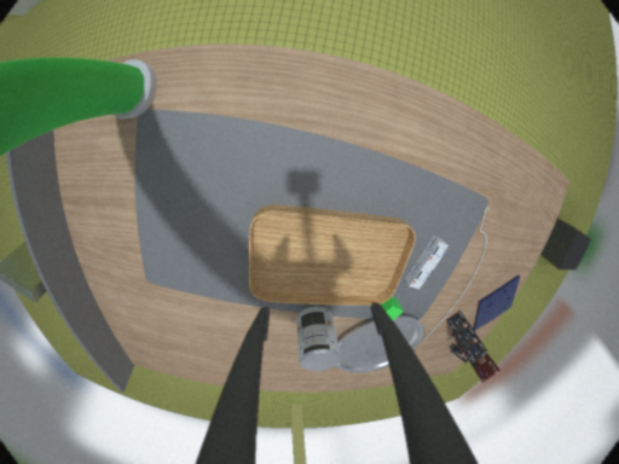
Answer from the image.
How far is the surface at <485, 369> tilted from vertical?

24°

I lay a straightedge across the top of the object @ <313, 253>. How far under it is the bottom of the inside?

0.9in

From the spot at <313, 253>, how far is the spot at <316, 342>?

6.0in

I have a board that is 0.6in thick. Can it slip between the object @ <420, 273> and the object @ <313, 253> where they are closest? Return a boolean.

True

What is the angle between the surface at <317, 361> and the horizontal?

0°

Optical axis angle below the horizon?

62°

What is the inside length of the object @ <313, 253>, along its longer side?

10.2in

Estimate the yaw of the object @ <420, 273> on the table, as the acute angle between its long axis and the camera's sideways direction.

68°

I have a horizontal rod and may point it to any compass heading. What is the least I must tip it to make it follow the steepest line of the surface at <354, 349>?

0°

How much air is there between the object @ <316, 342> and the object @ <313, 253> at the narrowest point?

1.0in

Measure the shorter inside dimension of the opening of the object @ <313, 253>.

6.6in

